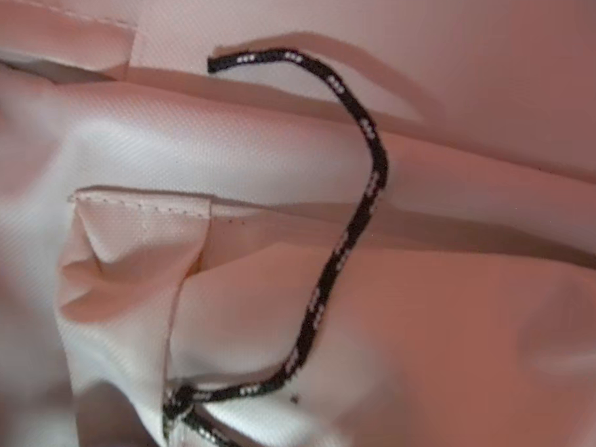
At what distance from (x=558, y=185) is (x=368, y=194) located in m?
0.04

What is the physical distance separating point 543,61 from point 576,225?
1.52 inches

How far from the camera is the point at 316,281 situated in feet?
0.37

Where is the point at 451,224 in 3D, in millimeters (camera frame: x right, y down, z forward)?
(38, 1, 121)

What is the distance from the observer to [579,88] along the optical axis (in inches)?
4.85

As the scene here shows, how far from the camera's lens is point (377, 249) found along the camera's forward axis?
0.12 metres

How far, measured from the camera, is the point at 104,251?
0.12m

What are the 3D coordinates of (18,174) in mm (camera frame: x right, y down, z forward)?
(-83, -14, 120)

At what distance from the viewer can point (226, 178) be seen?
11.8 cm

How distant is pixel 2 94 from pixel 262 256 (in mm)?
89

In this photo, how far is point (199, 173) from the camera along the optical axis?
118mm

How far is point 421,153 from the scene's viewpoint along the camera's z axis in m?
0.12

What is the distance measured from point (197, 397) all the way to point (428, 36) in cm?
10.4

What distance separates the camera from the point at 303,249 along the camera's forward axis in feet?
0.38

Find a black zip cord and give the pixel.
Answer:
(377, 177)
